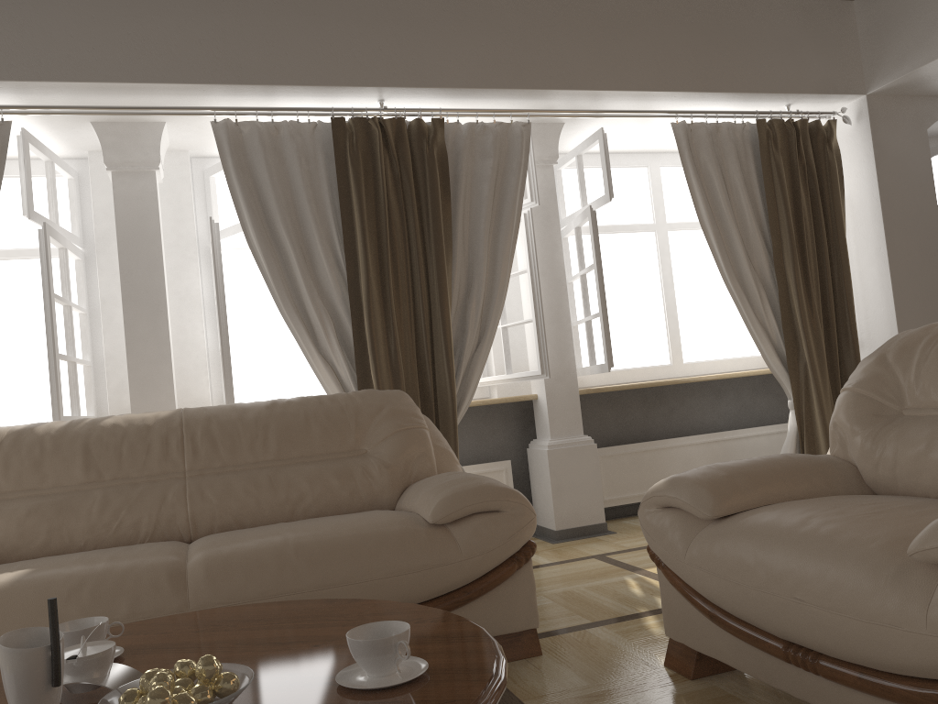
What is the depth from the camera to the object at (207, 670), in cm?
126.3
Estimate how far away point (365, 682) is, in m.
1.308
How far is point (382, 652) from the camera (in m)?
1.274
